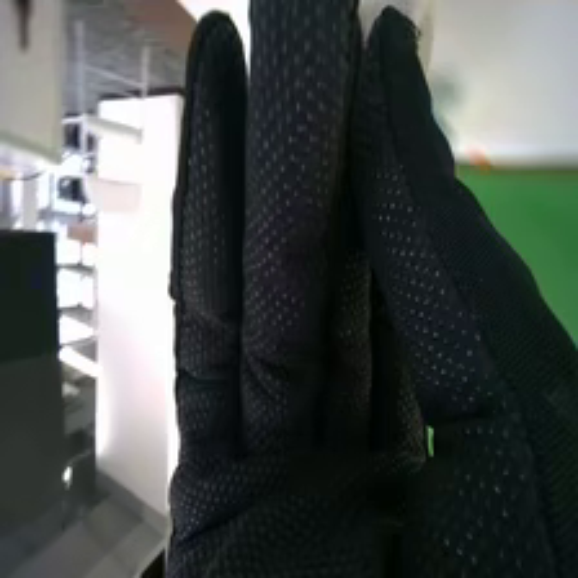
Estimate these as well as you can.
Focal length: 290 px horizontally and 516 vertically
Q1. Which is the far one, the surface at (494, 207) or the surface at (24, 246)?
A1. surface at (494, 207)

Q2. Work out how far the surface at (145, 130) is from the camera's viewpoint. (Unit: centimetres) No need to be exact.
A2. 284

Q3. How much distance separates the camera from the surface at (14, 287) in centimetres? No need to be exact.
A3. 59

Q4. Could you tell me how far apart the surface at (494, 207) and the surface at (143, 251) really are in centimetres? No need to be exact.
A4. 291

